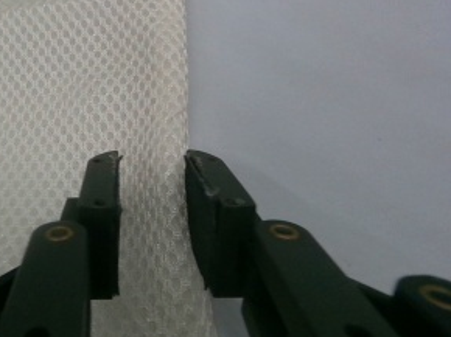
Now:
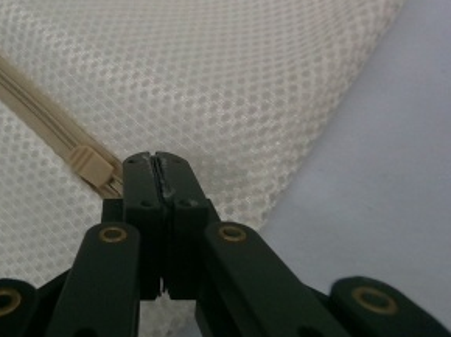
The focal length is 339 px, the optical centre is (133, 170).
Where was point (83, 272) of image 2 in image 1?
on the gripper
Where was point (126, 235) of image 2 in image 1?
on the gripper
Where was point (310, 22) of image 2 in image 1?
hidden
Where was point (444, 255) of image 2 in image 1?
out of view
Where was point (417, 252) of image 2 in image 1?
out of view
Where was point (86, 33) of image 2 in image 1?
out of view
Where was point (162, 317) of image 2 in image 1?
moved
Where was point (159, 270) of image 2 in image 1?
on the gripper
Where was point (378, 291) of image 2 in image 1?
on the gripper
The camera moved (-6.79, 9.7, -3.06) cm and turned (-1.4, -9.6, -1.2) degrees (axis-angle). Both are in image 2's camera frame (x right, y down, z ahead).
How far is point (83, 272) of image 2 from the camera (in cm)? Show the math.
Same point in image 1: it moves with the camera, so can't triangulate
Estimated depth ≈ 5.9 cm
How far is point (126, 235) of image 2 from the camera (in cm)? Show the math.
Same point in image 1: it moves with the camera, so can't triangulate
Estimated depth ≈ 6.9 cm
